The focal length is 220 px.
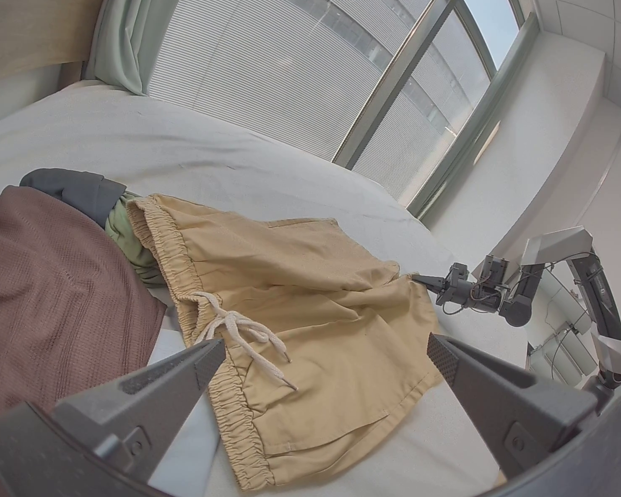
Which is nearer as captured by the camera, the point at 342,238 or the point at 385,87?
the point at 342,238

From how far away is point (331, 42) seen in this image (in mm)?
930

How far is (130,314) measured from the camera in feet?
0.496

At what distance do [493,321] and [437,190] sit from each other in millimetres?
1576

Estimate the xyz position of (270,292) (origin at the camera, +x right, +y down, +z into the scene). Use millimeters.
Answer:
(-48, 52, 254)

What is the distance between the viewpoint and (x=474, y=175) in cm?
164.3

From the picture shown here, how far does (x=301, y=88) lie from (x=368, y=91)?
1.635 ft

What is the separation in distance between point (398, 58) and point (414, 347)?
5.504 ft

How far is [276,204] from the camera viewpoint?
511 mm

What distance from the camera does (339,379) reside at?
24.4cm

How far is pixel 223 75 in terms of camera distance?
0.869 metres

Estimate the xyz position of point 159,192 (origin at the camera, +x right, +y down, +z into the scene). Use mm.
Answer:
(-263, -93, 326)

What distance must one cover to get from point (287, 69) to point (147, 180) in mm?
1092

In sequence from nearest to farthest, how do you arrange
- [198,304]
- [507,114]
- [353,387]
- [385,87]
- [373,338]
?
[198,304] < [353,387] < [373,338] < [385,87] < [507,114]

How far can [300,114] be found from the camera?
118.7 cm

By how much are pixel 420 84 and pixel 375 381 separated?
1.805 m

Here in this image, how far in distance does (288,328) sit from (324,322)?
5.5 centimetres

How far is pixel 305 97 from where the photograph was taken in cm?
112.3

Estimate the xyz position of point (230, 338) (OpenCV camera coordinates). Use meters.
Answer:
(-0.080, 0.090, 0.204)

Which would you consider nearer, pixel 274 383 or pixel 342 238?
pixel 274 383

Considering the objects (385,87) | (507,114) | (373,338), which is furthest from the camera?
(507,114)

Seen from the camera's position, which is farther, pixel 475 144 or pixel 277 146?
pixel 475 144

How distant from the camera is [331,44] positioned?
0.935m
